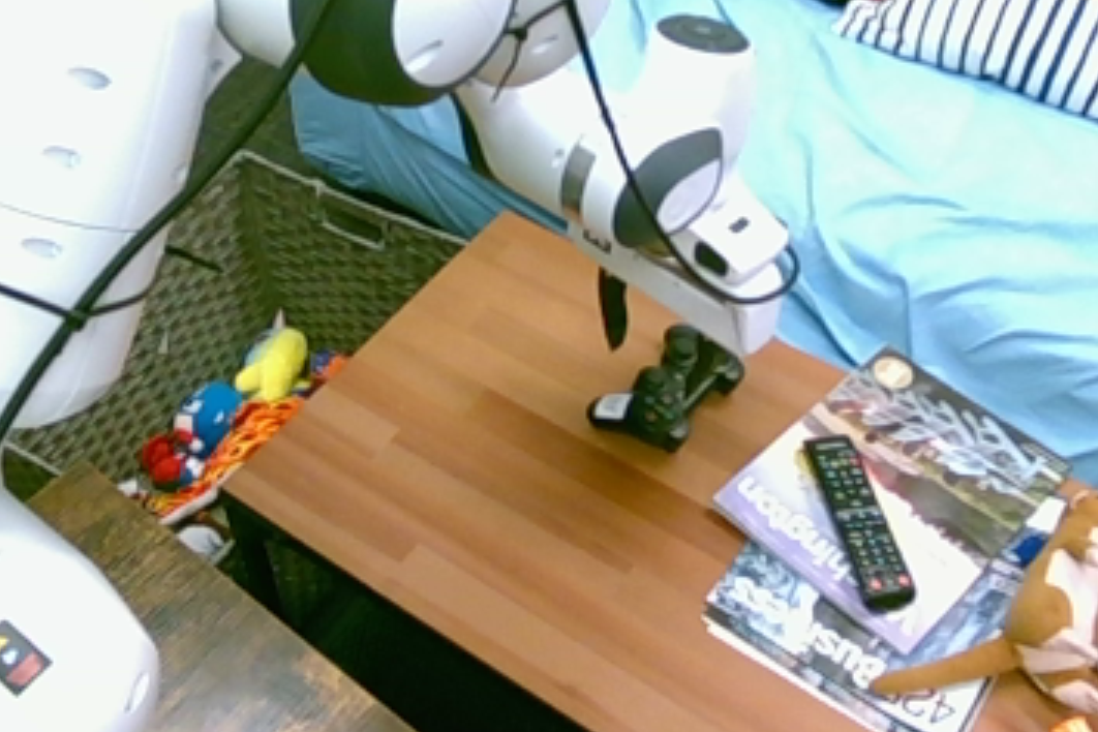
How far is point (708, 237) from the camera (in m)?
0.918
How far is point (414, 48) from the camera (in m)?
0.457
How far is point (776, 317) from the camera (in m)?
0.960
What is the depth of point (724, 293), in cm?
95.3
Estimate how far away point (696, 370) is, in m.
1.033
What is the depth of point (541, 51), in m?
0.635
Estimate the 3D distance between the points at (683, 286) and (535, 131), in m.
0.213
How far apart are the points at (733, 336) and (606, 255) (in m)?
0.138
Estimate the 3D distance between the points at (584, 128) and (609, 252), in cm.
22.1
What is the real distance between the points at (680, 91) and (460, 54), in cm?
39.2
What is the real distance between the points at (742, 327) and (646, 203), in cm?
18.1
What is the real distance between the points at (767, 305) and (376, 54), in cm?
56.1
